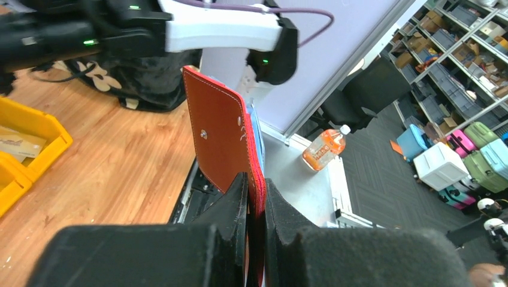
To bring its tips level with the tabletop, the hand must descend forty-seven centimetres.
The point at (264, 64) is thirty-seven centimetres above the tabletop.
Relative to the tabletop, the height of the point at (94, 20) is thirty-eight centimetres.
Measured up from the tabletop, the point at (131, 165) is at zero centimetres.
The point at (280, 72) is thirty-eight centimetres above the tabletop.
